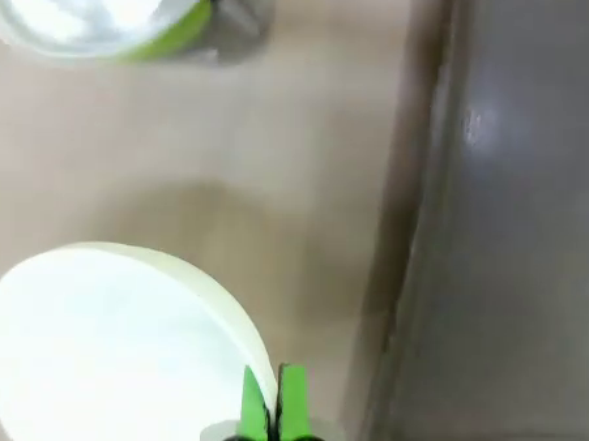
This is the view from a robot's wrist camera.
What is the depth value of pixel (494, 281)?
About 20.6 cm
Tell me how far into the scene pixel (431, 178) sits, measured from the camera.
About 19.1 cm
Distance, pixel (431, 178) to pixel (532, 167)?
About 4.6 cm
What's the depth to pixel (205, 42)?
About 10.3 cm
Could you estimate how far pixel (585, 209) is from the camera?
About 19.2 cm
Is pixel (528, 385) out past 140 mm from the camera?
Yes
